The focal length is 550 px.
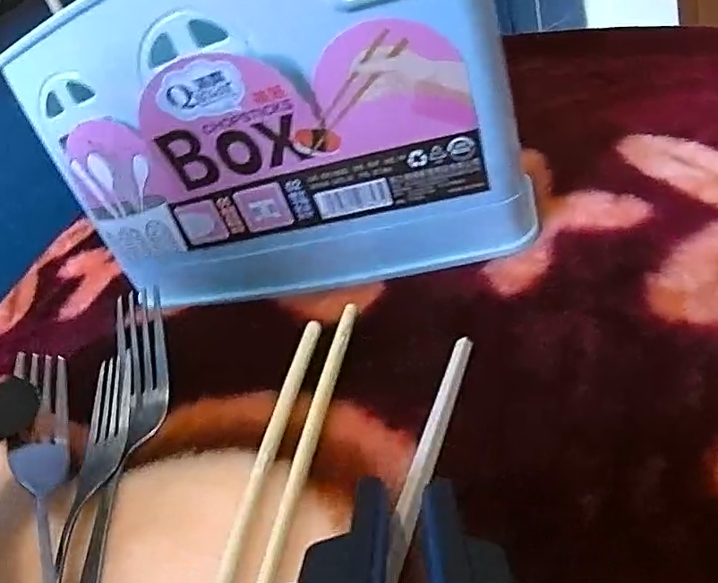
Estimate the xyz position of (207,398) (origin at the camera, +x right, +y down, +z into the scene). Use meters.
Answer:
(-0.052, 0.035, 0.181)

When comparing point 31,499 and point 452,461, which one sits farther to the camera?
point 31,499

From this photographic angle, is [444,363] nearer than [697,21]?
Yes

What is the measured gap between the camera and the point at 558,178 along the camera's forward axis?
0.747 ft

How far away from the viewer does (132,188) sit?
0.20m

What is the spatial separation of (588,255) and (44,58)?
0.22 m

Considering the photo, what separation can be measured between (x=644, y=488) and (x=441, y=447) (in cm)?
5.3

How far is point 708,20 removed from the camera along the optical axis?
1.08 meters

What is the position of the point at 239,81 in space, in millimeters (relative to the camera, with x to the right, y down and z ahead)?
(-39, -69, 167)

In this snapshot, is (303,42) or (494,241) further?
(494,241)

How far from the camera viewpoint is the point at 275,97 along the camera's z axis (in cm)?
17.0

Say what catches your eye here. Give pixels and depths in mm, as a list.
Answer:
- blue holder (274,113): 174 mm
- single pale chopstick (440,417): 141 mm

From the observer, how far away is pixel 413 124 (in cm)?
17.4

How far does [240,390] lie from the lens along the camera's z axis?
7.01 inches

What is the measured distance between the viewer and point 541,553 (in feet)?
0.35

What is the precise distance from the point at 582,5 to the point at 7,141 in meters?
1.45

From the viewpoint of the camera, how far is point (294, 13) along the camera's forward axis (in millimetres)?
152

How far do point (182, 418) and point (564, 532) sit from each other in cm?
12.7
